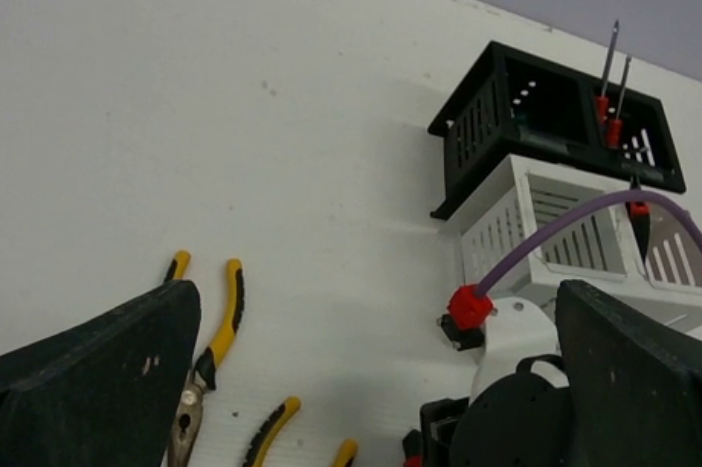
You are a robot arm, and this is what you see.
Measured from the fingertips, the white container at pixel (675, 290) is 0.359 m away.
